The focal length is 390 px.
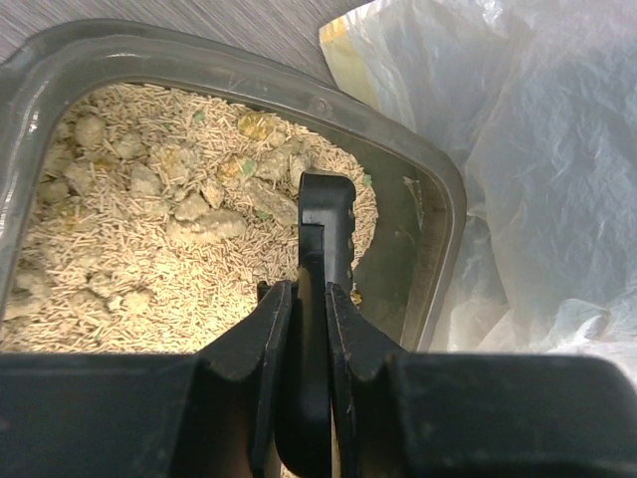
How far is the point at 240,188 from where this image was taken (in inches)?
9.68

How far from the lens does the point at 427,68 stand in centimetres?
23.0

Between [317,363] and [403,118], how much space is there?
8.24 inches

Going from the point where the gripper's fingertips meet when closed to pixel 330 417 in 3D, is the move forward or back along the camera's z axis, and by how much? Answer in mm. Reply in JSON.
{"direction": "back", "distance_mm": 61}

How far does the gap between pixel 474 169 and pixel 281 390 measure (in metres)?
0.17

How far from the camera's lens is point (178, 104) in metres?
0.23

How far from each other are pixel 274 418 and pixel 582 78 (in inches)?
6.94

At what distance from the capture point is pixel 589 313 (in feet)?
0.53

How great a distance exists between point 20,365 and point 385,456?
36 mm

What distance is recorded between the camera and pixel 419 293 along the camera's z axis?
247 millimetres

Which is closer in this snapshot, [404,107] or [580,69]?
[580,69]

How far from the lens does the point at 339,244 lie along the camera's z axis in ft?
0.60

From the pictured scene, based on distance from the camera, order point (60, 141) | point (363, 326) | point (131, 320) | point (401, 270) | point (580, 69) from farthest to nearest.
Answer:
point (401, 270), point (131, 320), point (60, 141), point (580, 69), point (363, 326)

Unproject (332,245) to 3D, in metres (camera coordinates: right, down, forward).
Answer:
(0.009, 0.001, 0.181)

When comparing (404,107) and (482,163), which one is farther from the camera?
(404,107)

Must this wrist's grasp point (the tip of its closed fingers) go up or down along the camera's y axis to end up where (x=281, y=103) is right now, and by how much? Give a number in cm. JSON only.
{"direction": "up", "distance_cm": 7.7}

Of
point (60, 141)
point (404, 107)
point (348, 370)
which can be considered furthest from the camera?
point (404, 107)

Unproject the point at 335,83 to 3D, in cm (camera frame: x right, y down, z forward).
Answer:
(1.7, -12.1, 29.5)

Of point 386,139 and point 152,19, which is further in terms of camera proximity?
point 152,19

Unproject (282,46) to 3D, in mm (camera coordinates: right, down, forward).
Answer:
(-22, -140, 275)

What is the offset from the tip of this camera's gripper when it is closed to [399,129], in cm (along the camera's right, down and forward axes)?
(4.5, -7.4, 4.3)

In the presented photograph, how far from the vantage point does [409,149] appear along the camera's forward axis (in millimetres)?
197

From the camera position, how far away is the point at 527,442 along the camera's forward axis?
3.0cm

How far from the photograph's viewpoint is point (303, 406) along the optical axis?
8.9cm

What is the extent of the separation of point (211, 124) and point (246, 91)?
3.48 inches

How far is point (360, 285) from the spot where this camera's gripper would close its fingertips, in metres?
0.17

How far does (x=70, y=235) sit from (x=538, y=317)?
24.2cm
